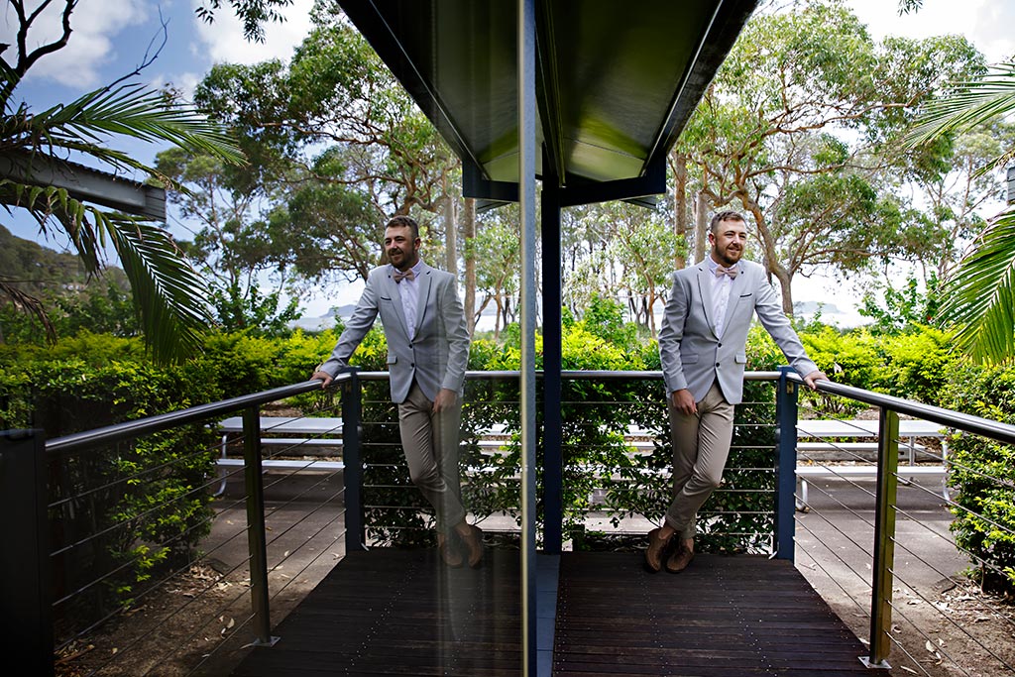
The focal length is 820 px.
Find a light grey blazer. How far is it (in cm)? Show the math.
Position in the image: (728, 351)
Edges: (661, 355), (780, 306)
Apparent size = √((780 - 661)² + (355 - 306)²) = 129 px
Physical size ≈ 62.0 cm
Depth = focal length · physical size / apparent size = 820 · 62.0 / 129 = 394.1 cm
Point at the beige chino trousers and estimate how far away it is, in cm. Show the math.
Position in the image: (699, 457)
Edges: (680, 536), (717, 382)
Apparent size = √((717 - 680)² + (536 - 382)²) = 158 px
Physical size ≈ 76.4 cm
Depth = focal length · physical size / apparent size = 820 · 76.4 / 158 = 396.5 cm
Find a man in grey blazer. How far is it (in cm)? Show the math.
Position in the image: (712, 373)
Edges: (672, 570), (742, 217)
Apparent size = √((742 - 672)² + (570 - 217)²) = 360 px
Physical size ≈ 173.1 cm
Depth = focal length · physical size / apparent size = 820 · 173.1 / 360 = 394.3 cm
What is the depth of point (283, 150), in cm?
108.6
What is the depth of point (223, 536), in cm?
108.6
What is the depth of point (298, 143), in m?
1.093
